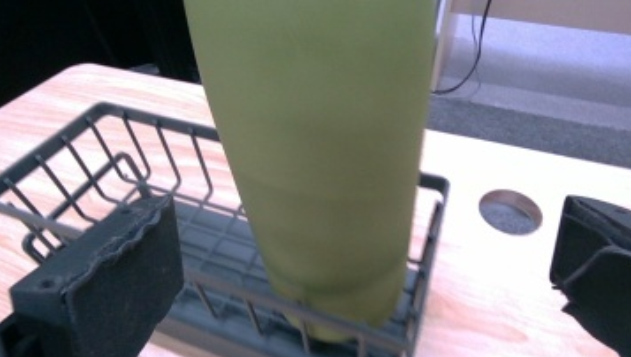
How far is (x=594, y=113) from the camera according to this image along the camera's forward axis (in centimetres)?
142.9

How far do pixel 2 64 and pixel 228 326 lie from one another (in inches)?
46.14

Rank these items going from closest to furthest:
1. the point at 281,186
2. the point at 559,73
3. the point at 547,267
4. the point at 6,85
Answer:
1. the point at 281,186
2. the point at 547,267
3. the point at 6,85
4. the point at 559,73

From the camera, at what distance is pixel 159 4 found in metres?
1.307

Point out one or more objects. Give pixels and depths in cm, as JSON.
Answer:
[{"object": "green bottle", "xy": [313, 140], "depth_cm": 11.0}]

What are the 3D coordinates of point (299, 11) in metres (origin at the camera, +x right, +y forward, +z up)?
(-0.004, 0.089, 0.039)

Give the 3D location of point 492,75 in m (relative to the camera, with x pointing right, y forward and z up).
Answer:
(0.710, 1.510, 0.416)

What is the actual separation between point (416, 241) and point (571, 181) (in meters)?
0.157

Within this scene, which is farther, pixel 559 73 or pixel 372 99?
pixel 559 73

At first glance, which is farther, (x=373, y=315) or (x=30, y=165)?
(x=30, y=165)

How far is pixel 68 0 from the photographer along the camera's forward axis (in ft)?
3.657

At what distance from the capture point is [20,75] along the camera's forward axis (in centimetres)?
106.6

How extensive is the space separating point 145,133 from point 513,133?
1.378m

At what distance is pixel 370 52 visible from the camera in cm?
9.7

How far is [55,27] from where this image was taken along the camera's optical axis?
110.4 centimetres

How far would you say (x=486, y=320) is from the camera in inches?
9.58

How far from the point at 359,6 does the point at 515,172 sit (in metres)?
0.302

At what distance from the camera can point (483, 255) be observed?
278 mm
